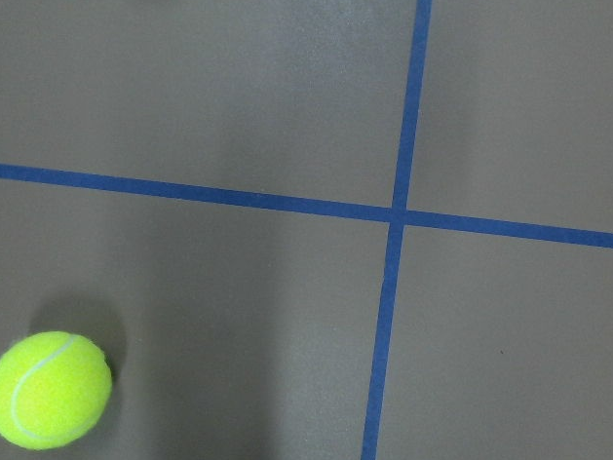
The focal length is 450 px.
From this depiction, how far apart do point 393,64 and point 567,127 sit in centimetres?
12.6

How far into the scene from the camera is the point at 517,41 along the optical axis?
11.92 inches

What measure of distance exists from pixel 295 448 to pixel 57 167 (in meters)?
0.257

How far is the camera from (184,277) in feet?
1.022

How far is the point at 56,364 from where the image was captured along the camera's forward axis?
26.2 cm

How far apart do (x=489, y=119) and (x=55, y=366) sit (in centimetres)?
31.5

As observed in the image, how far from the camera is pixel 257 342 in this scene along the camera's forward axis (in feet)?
1.024

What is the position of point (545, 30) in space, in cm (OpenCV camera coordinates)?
(16.2, -13.5, 30.2)

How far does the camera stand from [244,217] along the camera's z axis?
0.310 metres

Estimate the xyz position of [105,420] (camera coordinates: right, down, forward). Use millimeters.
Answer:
(-141, 134, 316)

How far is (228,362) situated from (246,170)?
0.134 meters

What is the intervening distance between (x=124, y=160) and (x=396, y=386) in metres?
0.244

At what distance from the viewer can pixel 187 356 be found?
31.3cm

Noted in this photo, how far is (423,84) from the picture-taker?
0.305 meters

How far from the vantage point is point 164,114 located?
1.012 feet

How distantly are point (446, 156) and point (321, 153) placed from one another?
86 millimetres

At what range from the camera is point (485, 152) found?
12.03 inches

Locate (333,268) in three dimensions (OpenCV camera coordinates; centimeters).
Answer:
(1.9, 2.7, 31.0)
